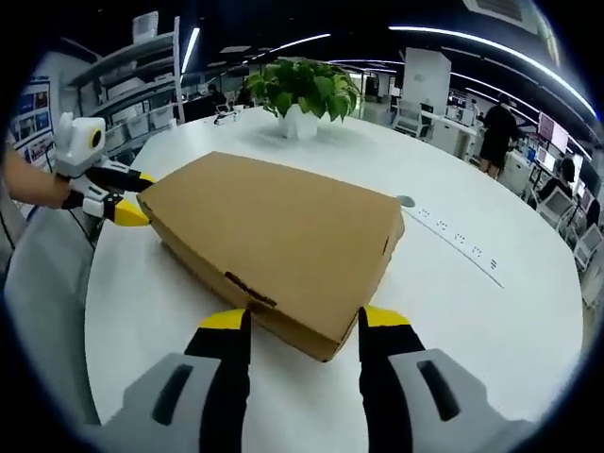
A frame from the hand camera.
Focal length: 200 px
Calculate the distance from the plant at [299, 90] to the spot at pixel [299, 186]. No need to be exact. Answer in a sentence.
Going straight from the plant at [299, 90] to the spot at pixel [299, 186] covers 47 cm.
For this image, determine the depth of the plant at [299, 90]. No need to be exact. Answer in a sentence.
As far as I can tell, the plant at [299, 90] is 49 cm from the camera.
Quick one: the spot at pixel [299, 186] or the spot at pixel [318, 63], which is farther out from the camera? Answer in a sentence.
Seen from the camera, of the spot at pixel [318, 63] and the spot at pixel [299, 186] the further one is the spot at pixel [318, 63].
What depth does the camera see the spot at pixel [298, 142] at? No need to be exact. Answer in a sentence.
The z-distance from the camera to the spot at pixel [298, 142] is 61 cm.
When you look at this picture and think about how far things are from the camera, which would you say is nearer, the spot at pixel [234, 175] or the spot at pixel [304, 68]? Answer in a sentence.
Weighing the spot at pixel [234, 175] against the spot at pixel [304, 68] for camera distance, the nearer is the spot at pixel [234, 175].
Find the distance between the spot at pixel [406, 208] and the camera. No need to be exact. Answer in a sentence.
The estimated depth of the spot at pixel [406, 208] from the camera is 33 cm.
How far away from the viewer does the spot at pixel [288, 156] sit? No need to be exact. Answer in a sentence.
The spot at pixel [288, 156] has a depth from the camera of 52 cm.
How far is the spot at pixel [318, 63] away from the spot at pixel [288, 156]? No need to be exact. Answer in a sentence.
The spot at pixel [288, 156] lies at a distance from the spot at pixel [318, 63] of about 32 cm.
